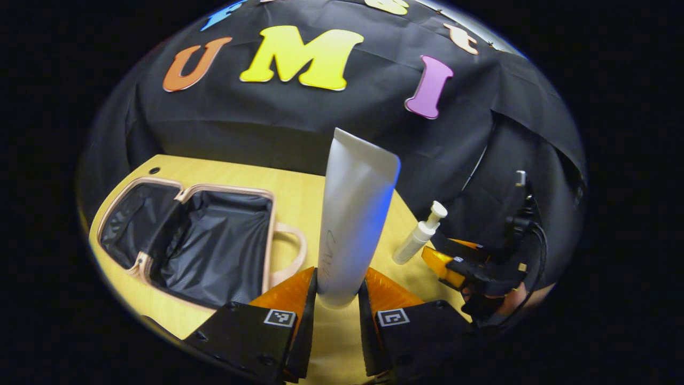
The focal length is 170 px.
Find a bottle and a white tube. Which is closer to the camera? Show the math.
Bottle: pixel (421, 234), depth ≈ 29.9 cm
White tube: pixel (362, 171), depth ≈ 6.7 cm
Compare the depths: 6.7 < 29.9
Answer: white tube
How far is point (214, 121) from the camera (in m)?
0.402
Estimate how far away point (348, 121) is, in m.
0.488
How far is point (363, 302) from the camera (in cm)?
8.4
